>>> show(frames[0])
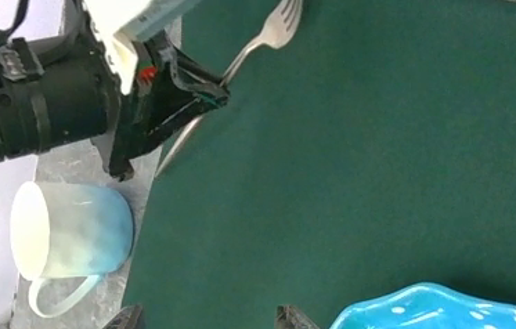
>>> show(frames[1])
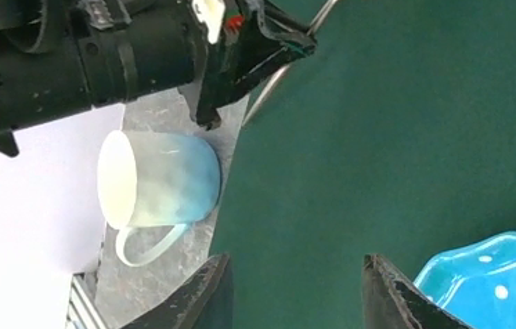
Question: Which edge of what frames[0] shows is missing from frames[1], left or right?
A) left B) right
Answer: B

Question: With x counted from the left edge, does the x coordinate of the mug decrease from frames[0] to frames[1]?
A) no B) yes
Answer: A

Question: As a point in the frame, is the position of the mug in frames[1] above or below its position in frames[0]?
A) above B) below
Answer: A

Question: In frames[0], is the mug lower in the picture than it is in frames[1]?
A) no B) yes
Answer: B

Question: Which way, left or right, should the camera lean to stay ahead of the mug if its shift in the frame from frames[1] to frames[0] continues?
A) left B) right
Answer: A

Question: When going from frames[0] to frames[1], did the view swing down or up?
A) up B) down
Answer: B

